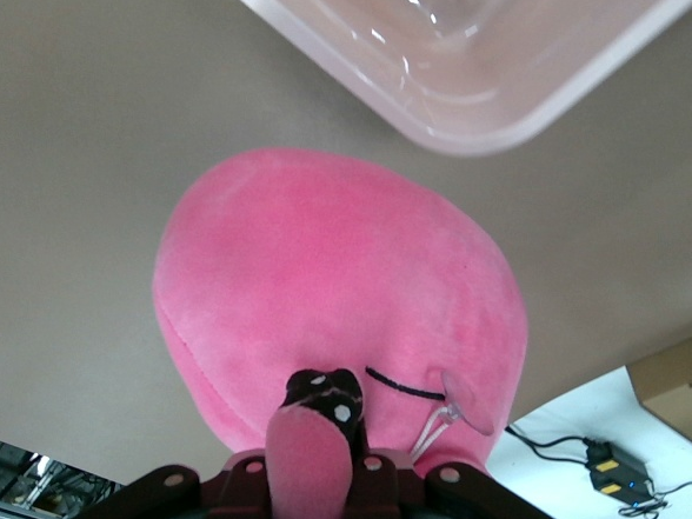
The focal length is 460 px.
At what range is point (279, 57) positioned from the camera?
15.32 inches

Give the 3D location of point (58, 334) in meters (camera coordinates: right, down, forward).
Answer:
(-0.420, 0.110, 0.668)

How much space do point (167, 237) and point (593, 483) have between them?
2.587 ft

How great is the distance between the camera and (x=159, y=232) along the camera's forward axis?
0.526m

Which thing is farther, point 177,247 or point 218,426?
point 177,247

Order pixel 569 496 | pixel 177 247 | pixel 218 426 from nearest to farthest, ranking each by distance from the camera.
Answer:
pixel 218 426
pixel 177 247
pixel 569 496

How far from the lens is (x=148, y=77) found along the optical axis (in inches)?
16.17

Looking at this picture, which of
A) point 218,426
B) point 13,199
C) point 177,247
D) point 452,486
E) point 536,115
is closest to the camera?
point 452,486

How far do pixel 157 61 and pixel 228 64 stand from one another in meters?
0.064

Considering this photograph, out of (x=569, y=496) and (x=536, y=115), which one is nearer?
(x=536, y=115)

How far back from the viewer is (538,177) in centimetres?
43.6

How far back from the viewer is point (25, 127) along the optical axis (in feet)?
1.494

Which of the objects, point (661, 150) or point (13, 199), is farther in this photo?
point (13, 199)

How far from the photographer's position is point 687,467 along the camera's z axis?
2.433 feet

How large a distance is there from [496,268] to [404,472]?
0.118 metres

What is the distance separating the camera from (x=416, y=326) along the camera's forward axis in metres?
0.153

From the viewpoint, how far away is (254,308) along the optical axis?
16.4 cm

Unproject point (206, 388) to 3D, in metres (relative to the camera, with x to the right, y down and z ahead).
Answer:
(-0.051, 0.047, 0.166)

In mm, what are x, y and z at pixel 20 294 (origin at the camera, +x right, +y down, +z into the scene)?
(-440, 48, 620)

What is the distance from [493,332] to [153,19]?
0.378m

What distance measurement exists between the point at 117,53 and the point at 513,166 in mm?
373

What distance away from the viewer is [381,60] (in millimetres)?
369

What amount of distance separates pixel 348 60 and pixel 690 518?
1.081 metres
